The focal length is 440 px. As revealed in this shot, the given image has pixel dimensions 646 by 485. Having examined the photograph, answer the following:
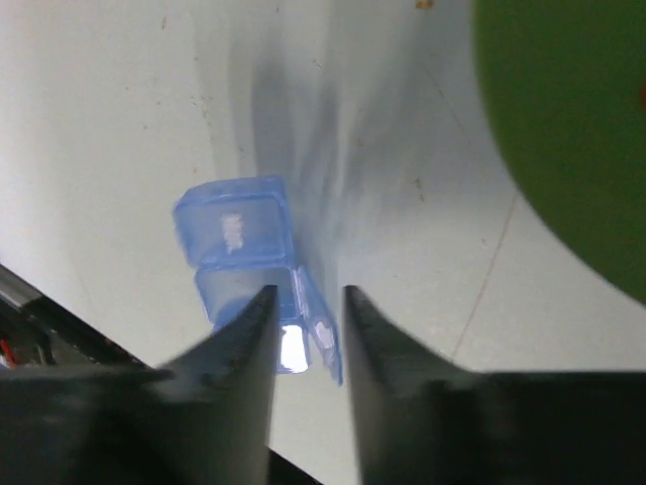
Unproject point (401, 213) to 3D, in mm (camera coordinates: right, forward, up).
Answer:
(28, 156, 10)

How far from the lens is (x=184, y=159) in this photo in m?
0.20

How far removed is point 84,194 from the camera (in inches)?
10.24

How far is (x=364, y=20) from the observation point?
137 millimetres

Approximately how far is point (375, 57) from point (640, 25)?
69 mm

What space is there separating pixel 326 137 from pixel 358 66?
2.8cm

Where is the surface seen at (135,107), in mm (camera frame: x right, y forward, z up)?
(-91, 208, 65)

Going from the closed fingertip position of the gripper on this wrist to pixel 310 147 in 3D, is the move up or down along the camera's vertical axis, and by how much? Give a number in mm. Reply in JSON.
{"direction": "up", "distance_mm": 54}

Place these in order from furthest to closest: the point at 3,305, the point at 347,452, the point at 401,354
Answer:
the point at 3,305 > the point at 347,452 > the point at 401,354

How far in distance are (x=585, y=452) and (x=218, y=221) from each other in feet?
0.44

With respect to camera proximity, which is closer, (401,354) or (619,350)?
(401,354)

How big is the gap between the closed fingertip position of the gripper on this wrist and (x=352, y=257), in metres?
0.03

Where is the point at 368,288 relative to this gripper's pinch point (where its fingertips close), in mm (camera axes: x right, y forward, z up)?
(23, 26, -1)

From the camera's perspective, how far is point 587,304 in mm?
135

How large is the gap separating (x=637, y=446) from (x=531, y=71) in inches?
4.43

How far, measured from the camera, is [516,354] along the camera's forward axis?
0.15 metres

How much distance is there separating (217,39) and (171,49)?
27mm

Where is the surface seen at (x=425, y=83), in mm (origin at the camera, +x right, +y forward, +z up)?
(32, 135, 49)

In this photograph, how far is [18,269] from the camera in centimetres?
35.7

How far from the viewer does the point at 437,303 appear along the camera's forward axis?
162 mm

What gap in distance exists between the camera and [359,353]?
9.4 cm

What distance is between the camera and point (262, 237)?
0.15 m

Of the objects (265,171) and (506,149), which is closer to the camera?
(506,149)

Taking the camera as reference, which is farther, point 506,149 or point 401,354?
point 506,149

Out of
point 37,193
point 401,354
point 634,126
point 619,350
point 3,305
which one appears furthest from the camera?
point 3,305

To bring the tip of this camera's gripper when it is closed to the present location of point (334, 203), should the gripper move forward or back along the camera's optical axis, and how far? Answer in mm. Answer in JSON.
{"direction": "forward", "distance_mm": 20}

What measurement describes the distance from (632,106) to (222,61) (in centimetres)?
13.8
